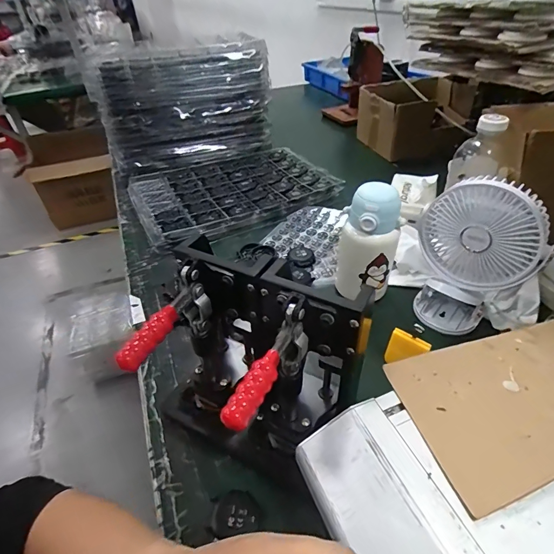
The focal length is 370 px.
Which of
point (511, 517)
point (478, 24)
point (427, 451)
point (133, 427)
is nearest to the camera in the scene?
point (511, 517)

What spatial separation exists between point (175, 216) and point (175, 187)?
5.78 inches

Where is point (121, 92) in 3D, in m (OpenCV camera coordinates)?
(-0.385, -0.456, 0.905)

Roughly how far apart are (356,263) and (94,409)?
49.68 inches

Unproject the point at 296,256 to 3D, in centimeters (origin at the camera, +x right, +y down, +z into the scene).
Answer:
(3.5, -3.7, 66.4)

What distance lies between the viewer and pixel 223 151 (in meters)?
1.05

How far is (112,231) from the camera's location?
2.23m

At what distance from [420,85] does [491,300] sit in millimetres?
811

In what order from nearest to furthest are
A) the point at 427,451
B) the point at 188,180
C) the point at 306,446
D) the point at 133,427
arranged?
the point at 427,451
the point at 306,446
the point at 188,180
the point at 133,427

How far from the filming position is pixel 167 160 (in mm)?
1014

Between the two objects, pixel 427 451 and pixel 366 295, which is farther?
pixel 366 295

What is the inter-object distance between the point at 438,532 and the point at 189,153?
1.01 m

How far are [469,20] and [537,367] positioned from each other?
71.5cm

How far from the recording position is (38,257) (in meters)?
2.12

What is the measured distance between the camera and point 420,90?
3.623 ft

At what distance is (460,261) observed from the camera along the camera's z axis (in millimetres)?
539

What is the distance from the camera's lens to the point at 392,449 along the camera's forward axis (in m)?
0.27

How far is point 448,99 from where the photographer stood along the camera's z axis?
1.11 m

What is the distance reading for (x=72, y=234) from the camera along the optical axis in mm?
2218

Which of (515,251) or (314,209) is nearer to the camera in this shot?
(515,251)

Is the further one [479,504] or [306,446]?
[306,446]

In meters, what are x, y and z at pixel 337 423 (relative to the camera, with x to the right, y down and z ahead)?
(0.048, 0.116, 0.291)

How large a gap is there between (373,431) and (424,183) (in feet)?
2.00
